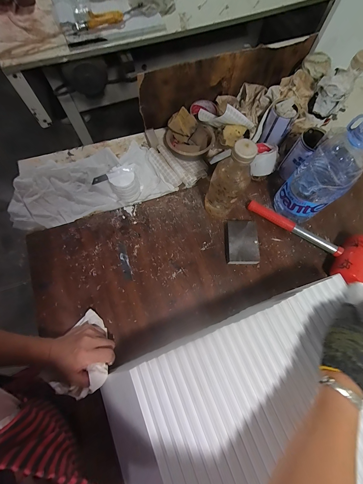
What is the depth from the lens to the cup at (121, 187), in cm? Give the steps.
Edges: (117, 166), (132, 202)
Physical size across the view: about 10.0 cm
Apparent size = sqrt((132 - 117)^2 + (202 - 166)^2) = 39 px
Focal length: about 220 px
Distance from the camera = focal length * physical size / apparent size = 220 * 10.0 / 39 = 56.4 cm
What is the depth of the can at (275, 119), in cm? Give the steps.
Edges: (289, 98), (269, 145)
Physical size across the view: about 13.6 cm
Apparent size = sqrt((289 - 269)^2 + (145 - 98)^2) = 51 px
Distance from the camera = focal length * physical size / apparent size = 220 * 13.6 / 51 = 58.7 cm
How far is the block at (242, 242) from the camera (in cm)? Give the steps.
Edges: (242, 220), (242, 264)
Physical size across the view: about 10.7 cm
Apparent size = 264 - 220 = 44 px
Distance from the camera = focal length * physical size / apparent size = 220 * 10.7 / 44 = 53.5 cm
